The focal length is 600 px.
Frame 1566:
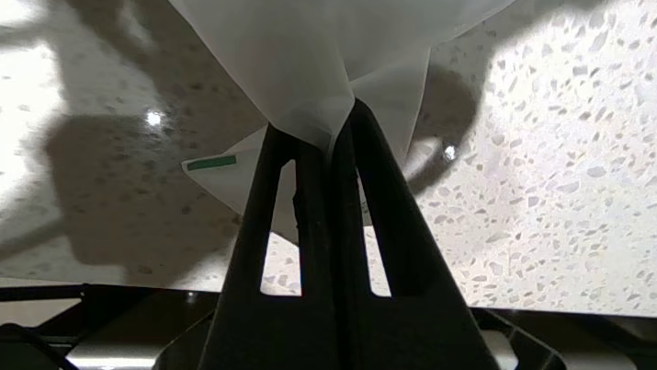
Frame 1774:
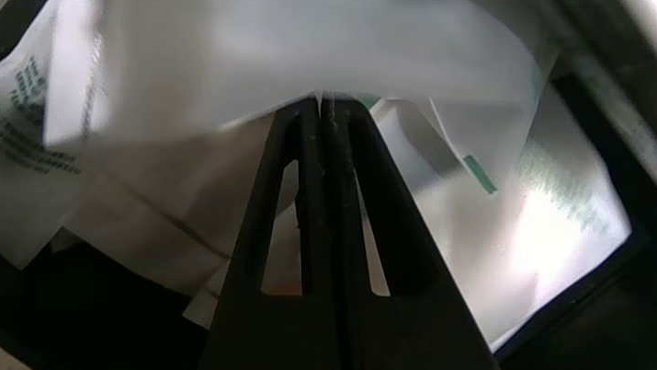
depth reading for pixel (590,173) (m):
0.137
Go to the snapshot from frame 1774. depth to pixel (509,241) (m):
0.140
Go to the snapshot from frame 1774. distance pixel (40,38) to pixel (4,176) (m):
0.028
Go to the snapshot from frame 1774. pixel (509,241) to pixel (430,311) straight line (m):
0.063
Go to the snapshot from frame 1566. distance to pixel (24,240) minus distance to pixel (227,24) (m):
0.071
